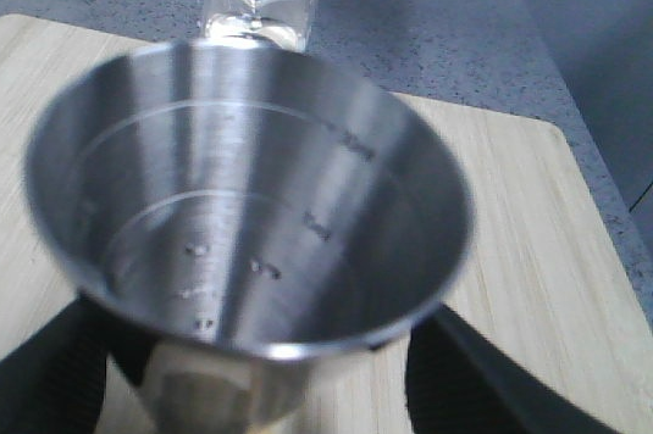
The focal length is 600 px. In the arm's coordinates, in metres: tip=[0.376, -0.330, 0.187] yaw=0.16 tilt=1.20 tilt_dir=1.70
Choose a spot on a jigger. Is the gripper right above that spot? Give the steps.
Jigger: pixel (258, 217)
Spot straight below the gripper: (261, 340)
Error right in the image ≈ -0.004 m
Error up in the image ≈ 0.010 m
Image right, in the arm's axes = (cos(yaw), sin(yaw)) = (cos(0.16), sin(0.16)) = (0.987, 0.159)
Image up, in the arm's axes = (-sin(yaw), cos(yaw)) = (-0.159, 0.987)
Move = error right × image right + error up × image up = -0.004 × (0.987, 0.159) + 0.010 × (-0.159, 0.987) = (-0.006, 0.009) m
New position = tip + move = (0.376, -0.330) + (-0.006, 0.009) = (0.370, -0.321) m
Distance to move = √((-0.006)² + 0.009²) = 0.011 m
Lined up (within 0.02 m)? 0.011 < 0.02, so yes
